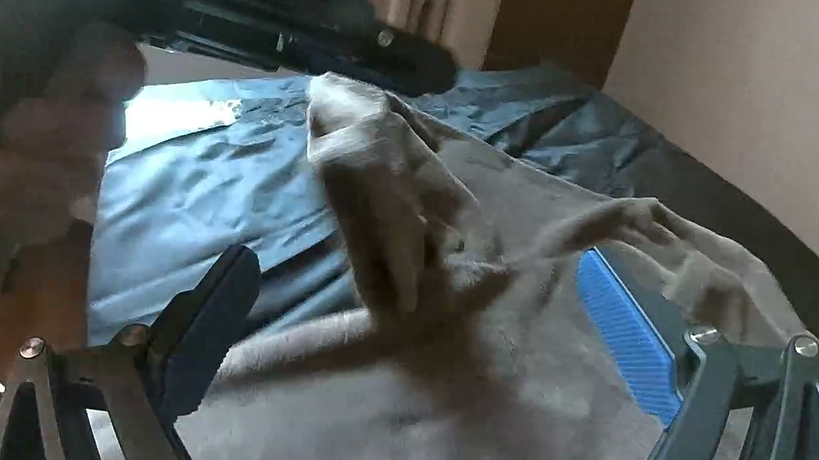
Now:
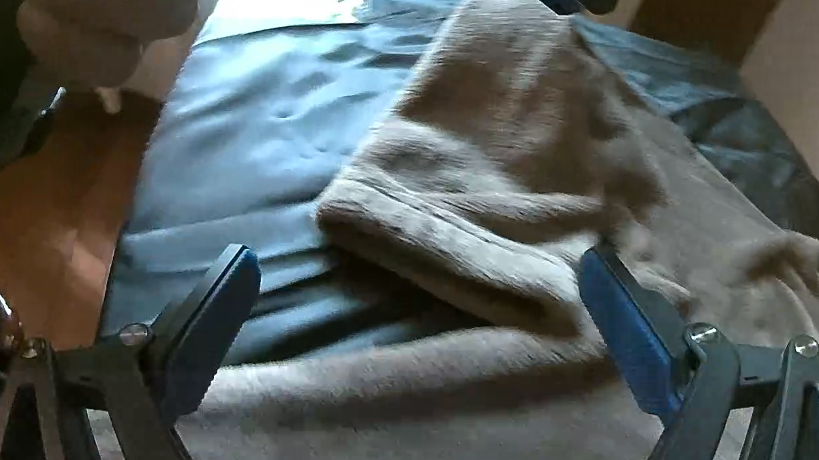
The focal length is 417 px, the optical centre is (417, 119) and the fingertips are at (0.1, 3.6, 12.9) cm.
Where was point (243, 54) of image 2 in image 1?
[142, 166]
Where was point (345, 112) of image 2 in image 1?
[221, 195]
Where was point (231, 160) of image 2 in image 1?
[149, 243]
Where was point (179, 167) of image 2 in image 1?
[116, 254]
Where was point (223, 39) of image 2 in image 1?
[126, 158]
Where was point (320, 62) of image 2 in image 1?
[198, 162]
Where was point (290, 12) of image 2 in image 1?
[170, 126]
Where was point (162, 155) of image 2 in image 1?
[102, 248]
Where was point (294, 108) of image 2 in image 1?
[186, 199]
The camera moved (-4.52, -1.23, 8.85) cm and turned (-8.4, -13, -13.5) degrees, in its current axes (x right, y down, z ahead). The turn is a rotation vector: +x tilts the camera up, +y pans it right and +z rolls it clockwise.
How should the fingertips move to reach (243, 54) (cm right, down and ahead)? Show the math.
Same point in image 1: (142, 166)
Lens distortion: too large to triangulate
Depth by eye ≈ 27.9 cm
Right of the camera ≈ -12.6 cm
Down from the camera ≈ -4.7 cm
From the fingertips = (right, down, depth) − fingertips = (-12.6, -4.7, 27.9) − (0.1, 3.6, 12.9) = (-12.7, -8.3, 15.0) cm
Between the fingers? no
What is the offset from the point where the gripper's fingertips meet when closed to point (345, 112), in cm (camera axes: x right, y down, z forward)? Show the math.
Same point in image 1: (221, 195)
Lens distortion: too large to triangulate
Depth by eye ≈ 26.2 cm
Right of the camera = (x − centre x) × depth / focal length = (345 − 417) × 26.2 / 417 = -4.5 cm
Down from the camera = (y − centre y) × depth / focal length = (112 − 119) × 26.2 / 417 = -0.4 cm
From the fingertips = (right, down, depth) − fingertips = (-4.5, -0.4, 26.2) − (0.1, 3.6, 12.9) = (-4.6, -4.0, 13.3) cm
Between the fingers? no
